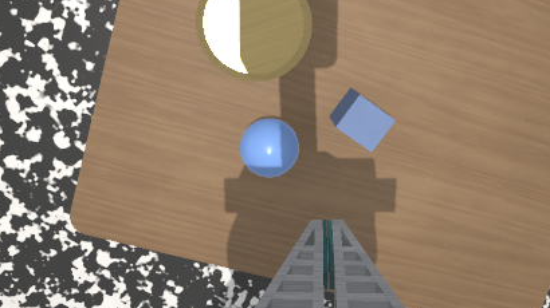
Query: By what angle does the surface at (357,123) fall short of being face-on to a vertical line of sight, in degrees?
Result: 0
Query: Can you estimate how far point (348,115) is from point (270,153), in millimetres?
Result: 59
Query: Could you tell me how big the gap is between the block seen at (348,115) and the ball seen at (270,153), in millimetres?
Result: 28
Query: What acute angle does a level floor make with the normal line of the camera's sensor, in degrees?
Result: 75
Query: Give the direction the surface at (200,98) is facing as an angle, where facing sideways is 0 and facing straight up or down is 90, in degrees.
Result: 90
